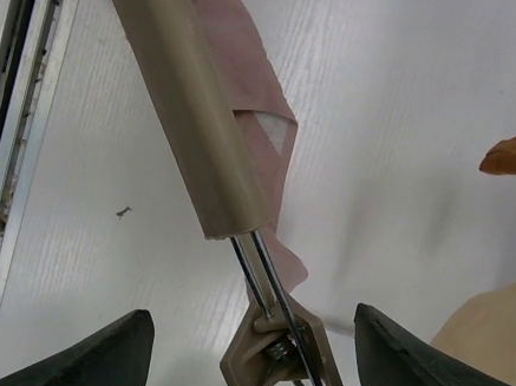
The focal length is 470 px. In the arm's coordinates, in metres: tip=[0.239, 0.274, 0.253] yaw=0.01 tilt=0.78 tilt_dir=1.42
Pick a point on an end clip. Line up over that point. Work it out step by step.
End clip: at (279, 368)
Spot straight below the gripper: (252, 316)
Offset right in the image ≈ 0.005 m
Offset up in the image ≈ -0.012 m
Image right, in the arm's axes = (cos(yaw), sin(yaw)) = (cos(0.01), sin(0.01)) = (1.000, 0.010)
Image up, in the arm's axes = (-sin(yaw), cos(yaw)) = (-0.010, 1.000)
Move = offset right · image right + offset up · image up = 0.005 · (1.000, 0.010) + (-0.012) · (-0.010, 1.000) = (0.005, -0.012) m
Target = tip + move = (0.239, 0.274) + (0.005, -0.012) = (0.244, 0.262) m
Length of the move = √(0.005² + (-0.012)²) = 0.013 m
Already lined up (within 0.02 m)? 0.013 < 0.02, so yes
